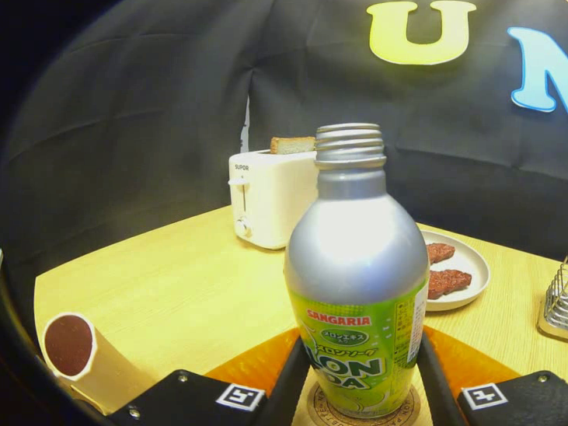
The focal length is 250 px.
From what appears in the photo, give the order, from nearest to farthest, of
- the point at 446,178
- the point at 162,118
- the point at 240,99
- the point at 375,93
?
the point at 446,178 → the point at 375,93 → the point at 162,118 → the point at 240,99

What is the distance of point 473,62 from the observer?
369mm

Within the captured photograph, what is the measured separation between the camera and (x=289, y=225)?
0.440 m

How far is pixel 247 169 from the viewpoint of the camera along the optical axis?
411 millimetres

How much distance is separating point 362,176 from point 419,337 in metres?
0.090

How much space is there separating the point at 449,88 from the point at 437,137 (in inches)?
6.03

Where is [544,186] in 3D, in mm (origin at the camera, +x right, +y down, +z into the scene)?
(521, -83, 316)

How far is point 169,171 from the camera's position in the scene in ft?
2.926

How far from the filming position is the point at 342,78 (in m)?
0.664

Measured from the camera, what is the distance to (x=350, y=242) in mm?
83

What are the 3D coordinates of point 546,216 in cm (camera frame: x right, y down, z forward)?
(53.7, -0.6, 31.9)

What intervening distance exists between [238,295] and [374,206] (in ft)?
0.934

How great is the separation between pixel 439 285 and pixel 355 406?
0.655 feet

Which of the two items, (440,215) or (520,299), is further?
(440,215)

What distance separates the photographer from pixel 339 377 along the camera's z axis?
96 mm

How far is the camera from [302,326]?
101 mm

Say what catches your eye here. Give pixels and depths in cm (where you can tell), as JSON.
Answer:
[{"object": "coaster", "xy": [363, 422]}, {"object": "bottle", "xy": [358, 283], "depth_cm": 7.8}]

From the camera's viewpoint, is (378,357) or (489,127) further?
(489,127)
